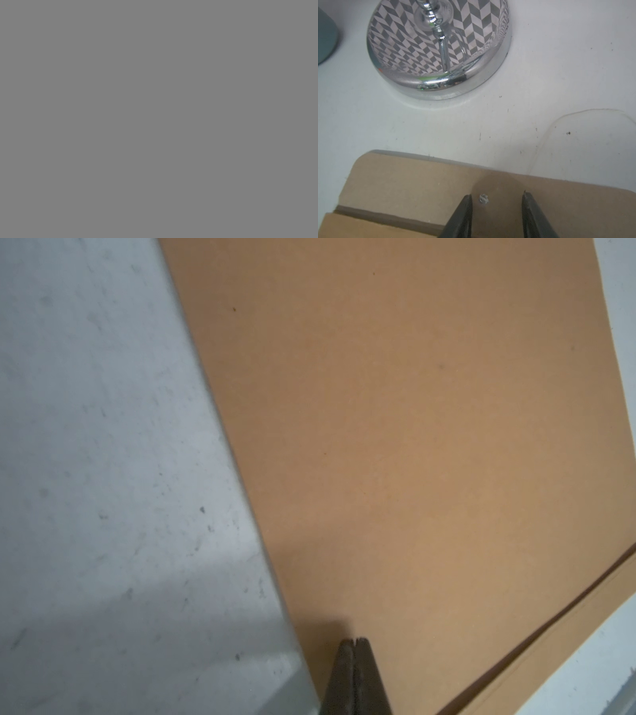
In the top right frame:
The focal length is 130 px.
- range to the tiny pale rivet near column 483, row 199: 4.1 inches
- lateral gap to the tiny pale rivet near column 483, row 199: left: 0.3 inches
